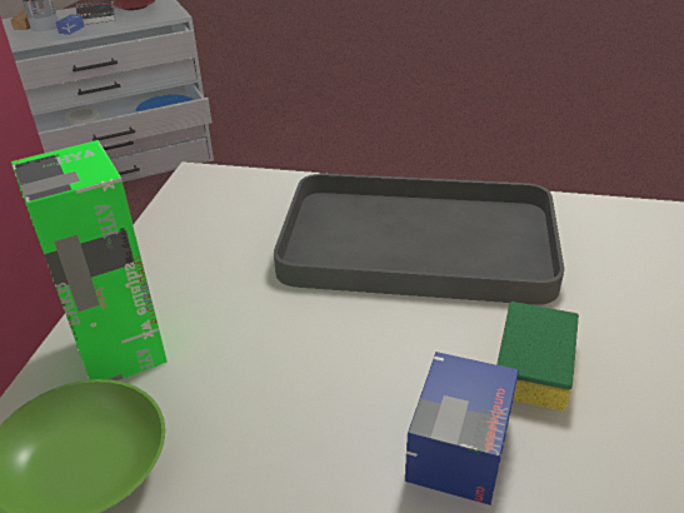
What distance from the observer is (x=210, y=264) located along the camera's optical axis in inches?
30.43

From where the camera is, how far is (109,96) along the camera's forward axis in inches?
89.88

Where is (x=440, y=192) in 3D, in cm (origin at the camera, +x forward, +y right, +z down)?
(86.0, 12.0, -7.8)

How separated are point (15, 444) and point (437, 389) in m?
0.34

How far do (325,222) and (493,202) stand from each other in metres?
0.21

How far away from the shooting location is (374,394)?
61.3cm

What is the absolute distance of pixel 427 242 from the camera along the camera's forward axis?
2.602 ft

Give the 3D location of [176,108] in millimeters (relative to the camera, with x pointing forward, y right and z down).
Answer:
(2263, -532, -477)

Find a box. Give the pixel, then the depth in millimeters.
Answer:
[93, 258], 555 millimeters

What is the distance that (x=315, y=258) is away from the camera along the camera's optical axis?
0.77 meters

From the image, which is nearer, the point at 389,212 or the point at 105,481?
the point at 105,481

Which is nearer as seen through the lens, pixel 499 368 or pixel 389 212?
pixel 499 368

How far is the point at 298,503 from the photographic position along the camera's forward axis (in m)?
0.52

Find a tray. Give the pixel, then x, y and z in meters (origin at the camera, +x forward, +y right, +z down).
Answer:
(422, 238), at (0.799, 0.091, -0.020)

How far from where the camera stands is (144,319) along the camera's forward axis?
61.1 centimetres

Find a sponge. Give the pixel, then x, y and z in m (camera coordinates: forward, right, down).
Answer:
[540, 353], at (0.604, 0.172, 0.084)

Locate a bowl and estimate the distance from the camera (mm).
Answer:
[73,452], 562 mm

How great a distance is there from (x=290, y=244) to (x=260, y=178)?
0.16 metres

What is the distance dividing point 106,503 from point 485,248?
47.3 cm

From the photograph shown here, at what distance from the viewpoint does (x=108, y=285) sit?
575 millimetres

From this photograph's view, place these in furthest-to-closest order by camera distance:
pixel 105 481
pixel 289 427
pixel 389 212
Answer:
pixel 389 212 > pixel 289 427 > pixel 105 481
